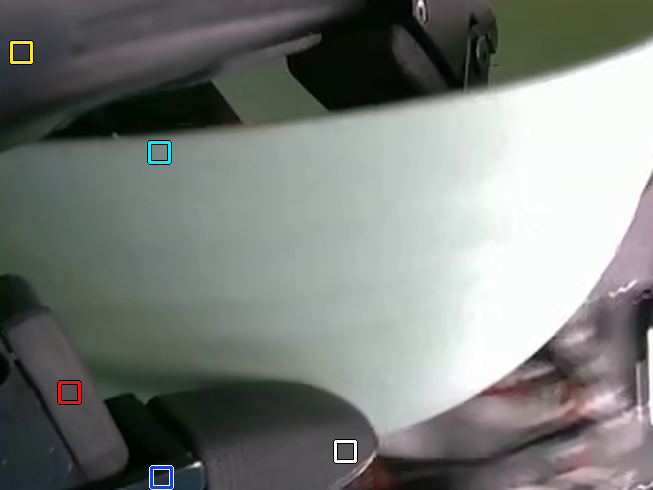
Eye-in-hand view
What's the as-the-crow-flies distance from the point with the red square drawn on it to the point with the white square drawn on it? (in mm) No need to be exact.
Measured point to point, the point with the red square drawn on it and the point with the white square drawn on it are 37 mm apart.

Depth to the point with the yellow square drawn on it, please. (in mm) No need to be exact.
Seen from the camera, the point with the yellow square drawn on it lies at a depth of 51 mm.

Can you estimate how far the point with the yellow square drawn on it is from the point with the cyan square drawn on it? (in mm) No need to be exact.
Straight-line distance, the point with the cyan square drawn on it to the point with the yellow square drawn on it: 25 mm.

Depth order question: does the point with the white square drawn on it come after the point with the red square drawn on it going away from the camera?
yes

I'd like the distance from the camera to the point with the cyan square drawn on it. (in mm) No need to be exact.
The range from the camera to the point with the cyan square drawn on it is 75 mm.

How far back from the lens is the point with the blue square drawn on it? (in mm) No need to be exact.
Looking through the camera, the point with the blue square drawn on it is about 76 mm away.

